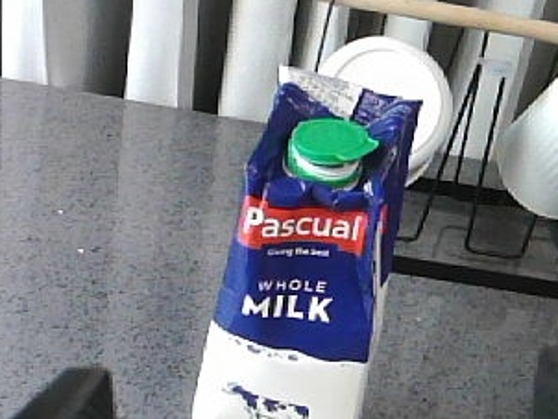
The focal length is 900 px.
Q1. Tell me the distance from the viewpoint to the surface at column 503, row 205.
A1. Approximately 73.6 centimeters

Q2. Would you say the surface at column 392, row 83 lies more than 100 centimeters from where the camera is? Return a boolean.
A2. False

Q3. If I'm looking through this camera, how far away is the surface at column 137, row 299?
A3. Approximately 56.9 centimeters

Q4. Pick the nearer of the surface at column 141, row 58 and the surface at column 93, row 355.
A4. The surface at column 93, row 355

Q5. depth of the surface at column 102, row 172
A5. Approximately 69.5 centimeters

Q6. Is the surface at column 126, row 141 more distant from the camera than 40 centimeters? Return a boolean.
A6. True

